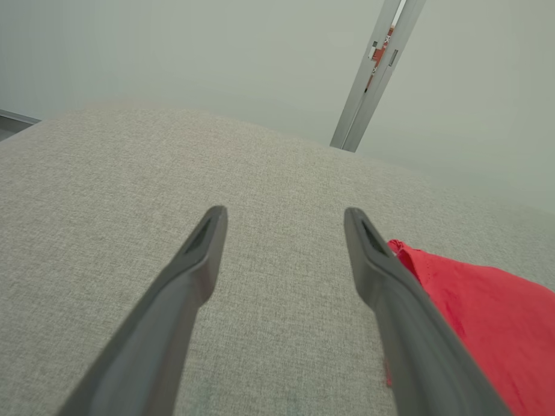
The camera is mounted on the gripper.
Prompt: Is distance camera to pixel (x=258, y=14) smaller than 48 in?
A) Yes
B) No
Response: A

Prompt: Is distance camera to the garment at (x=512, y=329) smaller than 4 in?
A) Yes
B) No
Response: B

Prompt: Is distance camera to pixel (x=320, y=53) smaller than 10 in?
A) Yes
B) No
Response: B

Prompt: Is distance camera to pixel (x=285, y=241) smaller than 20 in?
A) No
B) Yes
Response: B

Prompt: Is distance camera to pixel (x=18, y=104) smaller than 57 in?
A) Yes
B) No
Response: A

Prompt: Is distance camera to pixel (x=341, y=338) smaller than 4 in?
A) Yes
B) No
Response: B

